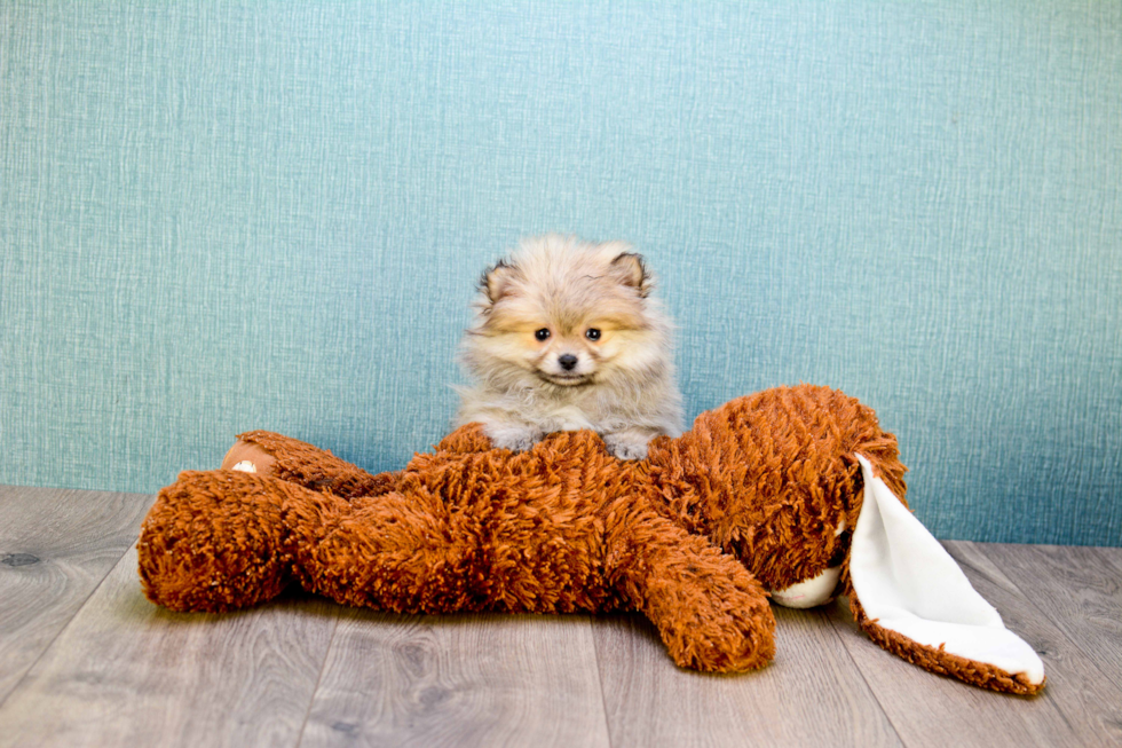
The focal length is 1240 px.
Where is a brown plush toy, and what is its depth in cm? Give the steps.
Location: (599, 537)
Opposite edges: (152, 517), (956, 565)
Size in the image = √((956 − 152)² + (565 − 517)²) = 805 px
Physical size ≈ 52.0 cm
Depth = focal length × physical size ÷ size in the image = 1240 × 52.0 ÷ 805 = 80.1 cm
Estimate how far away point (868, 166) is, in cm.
102.8
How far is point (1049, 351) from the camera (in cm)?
105.4
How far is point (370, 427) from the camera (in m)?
1.038
